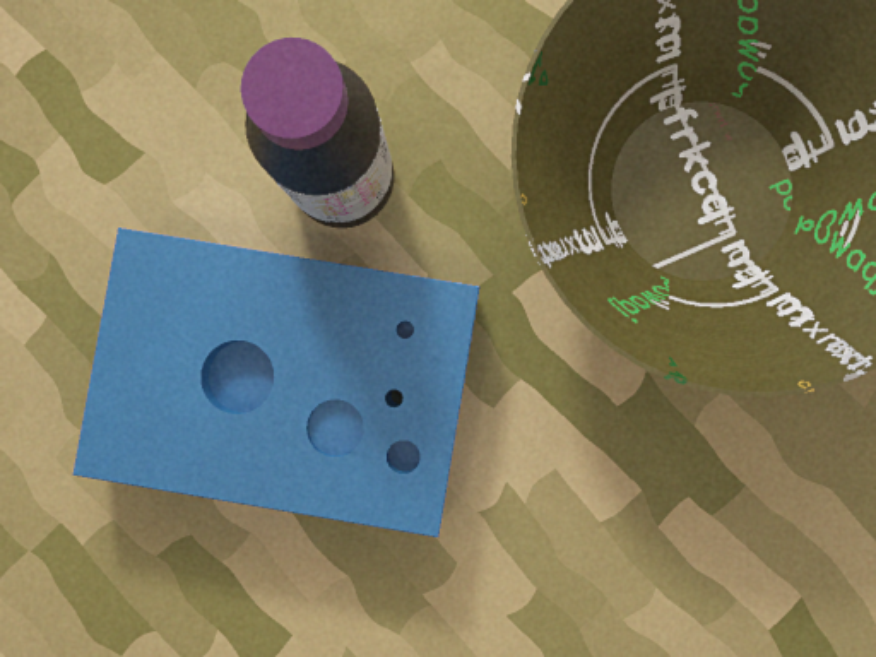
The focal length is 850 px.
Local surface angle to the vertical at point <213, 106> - 90 degrees
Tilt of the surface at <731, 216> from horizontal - 0 degrees
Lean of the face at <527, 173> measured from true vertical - 35 degrees
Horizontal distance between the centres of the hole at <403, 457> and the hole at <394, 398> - 0.9 in
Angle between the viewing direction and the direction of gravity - 3 degrees
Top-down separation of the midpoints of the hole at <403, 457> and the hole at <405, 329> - 1.9 in
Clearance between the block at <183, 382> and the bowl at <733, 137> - 1.4 in
